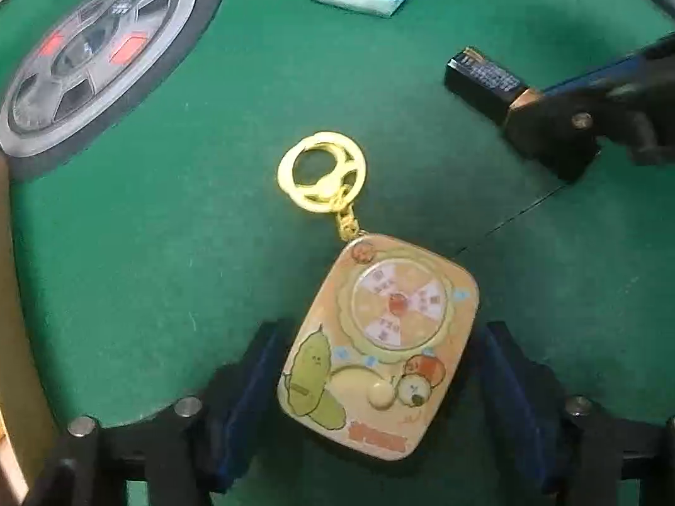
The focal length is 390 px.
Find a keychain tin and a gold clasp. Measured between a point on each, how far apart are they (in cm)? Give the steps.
Keychain tin: pixel (385, 352), depth ≈ 9.5 cm
Gold clasp: pixel (322, 169), depth ≈ 13.9 cm
Gap in the image plane ≈ 5.8 cm
Depth gap = 13.9 - 9.5 = 4.4 cm
Total distance = √(gap in the image plane² + depth gap²) = √(5.8² + 4.4²) = 7.3 cm
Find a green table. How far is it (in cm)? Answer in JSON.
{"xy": [196, 245], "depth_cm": 12.7}
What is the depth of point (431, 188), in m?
0.136
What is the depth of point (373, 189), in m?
0.135
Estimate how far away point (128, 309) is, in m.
0.117
